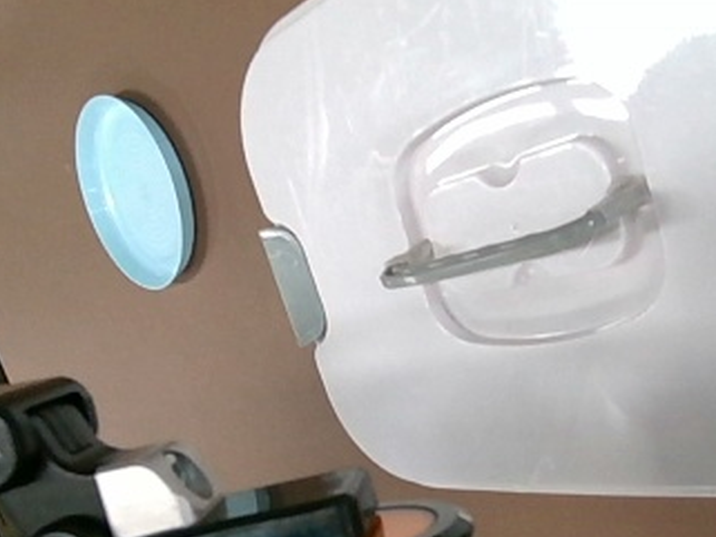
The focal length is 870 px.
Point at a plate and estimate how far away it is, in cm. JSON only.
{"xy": [126, 159], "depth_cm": 79.7}
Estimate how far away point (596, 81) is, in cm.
29.4
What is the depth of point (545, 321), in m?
0.35
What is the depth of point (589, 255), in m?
0.32
